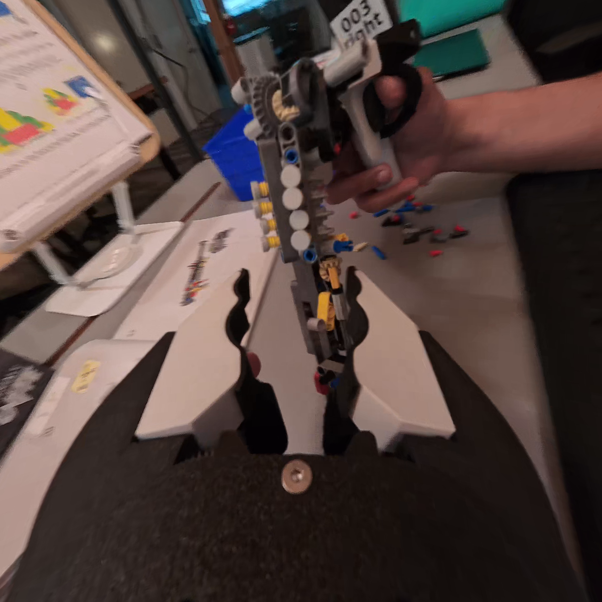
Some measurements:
depth to the desk at (456,293) (centimeters)	22.7
depth to pixel (232,40) (centimeters)	338.8
depth to pixel (590,52) (centimeters)	61.1
depth to pixel (555,162) (centimeters)	23.7
depth to pixel (534,390) (centimeters)	16.7
